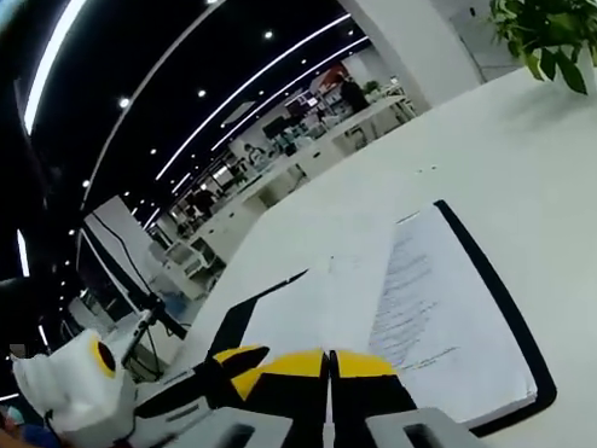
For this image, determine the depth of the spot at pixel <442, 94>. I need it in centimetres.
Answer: 208.6
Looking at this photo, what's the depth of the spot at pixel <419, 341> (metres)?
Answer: 0.179
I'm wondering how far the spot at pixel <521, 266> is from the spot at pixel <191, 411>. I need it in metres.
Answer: 0.292
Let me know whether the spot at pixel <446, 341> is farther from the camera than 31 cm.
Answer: No
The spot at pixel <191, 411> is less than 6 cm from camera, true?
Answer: No
